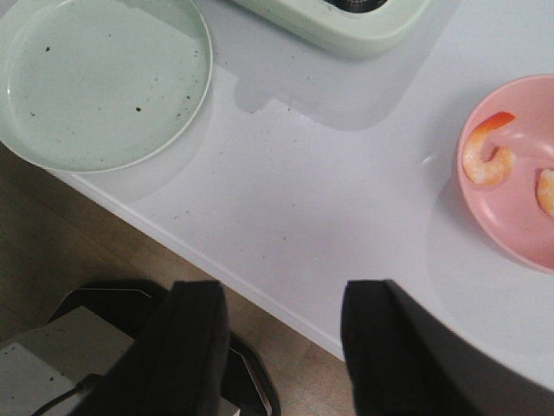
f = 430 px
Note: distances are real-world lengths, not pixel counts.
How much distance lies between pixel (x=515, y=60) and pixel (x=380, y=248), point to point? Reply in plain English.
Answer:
About 19.8 centimeters.
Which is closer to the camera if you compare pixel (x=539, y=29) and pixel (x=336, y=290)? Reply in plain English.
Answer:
The closer one is pixel (x=336, y=290).
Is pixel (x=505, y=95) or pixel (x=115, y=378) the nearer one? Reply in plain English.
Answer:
That would be pixel (x=115, y=378).
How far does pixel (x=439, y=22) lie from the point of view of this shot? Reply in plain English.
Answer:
36.8 centimeters or so.
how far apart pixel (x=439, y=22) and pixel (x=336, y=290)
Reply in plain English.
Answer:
My estimate is 24.4 centimeters.
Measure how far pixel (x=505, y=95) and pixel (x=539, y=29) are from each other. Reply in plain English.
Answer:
Straight line: 12.3 centimeters.
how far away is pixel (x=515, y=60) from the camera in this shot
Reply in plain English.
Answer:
About 35.9 centimeters from the camera.
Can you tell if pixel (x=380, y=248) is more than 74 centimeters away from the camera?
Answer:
no
